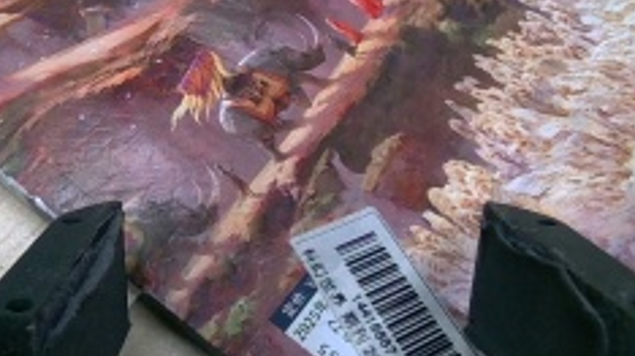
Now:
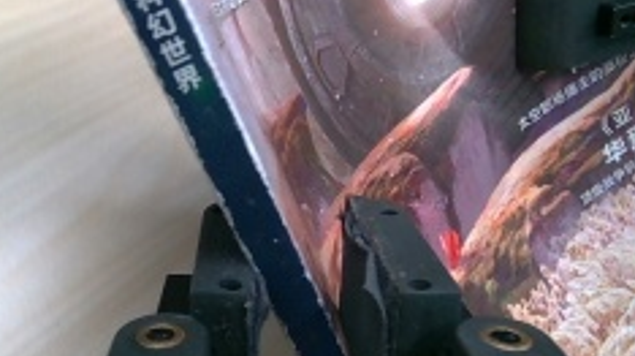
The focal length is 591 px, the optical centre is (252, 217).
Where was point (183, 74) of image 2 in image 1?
moved
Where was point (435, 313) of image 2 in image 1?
on the gripper
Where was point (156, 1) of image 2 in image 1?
moved
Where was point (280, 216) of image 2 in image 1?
moved
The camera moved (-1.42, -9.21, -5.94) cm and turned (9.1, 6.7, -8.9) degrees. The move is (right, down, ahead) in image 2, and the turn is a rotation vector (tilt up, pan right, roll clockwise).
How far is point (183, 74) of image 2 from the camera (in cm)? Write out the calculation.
Match in image 1: it moved, so can't triangulate
Estimated depth ≈ 7.7 cm
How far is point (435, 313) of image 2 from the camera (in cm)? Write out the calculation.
Match in image 1: it moves with the camera, so can't triangulate
Estimated depth ≈ 7.5 cm
